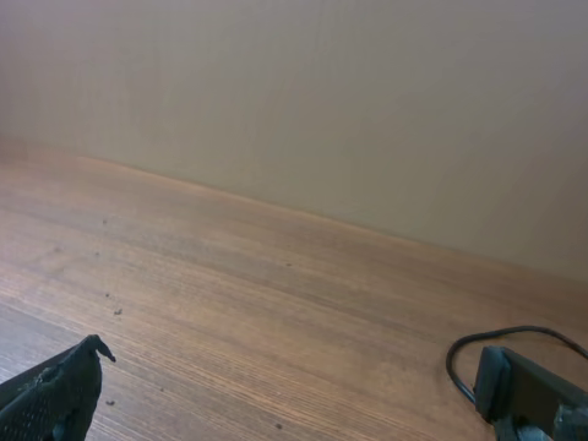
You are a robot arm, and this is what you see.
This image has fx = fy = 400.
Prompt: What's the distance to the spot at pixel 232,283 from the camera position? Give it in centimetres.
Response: 45.6

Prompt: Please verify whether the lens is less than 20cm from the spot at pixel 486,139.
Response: No.

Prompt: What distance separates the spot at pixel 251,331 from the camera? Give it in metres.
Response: 0.386

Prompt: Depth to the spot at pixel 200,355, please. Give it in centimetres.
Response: 34.8

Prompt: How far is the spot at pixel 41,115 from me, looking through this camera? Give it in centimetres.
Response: 79.0

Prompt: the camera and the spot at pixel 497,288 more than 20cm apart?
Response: Yes.

